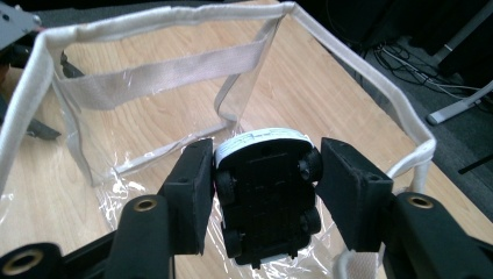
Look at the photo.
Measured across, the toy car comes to 4cm.
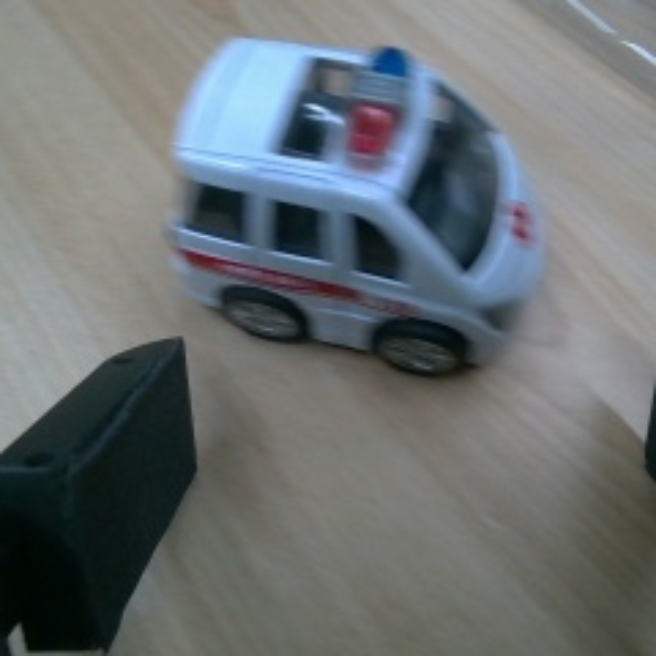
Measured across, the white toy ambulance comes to 6cm.
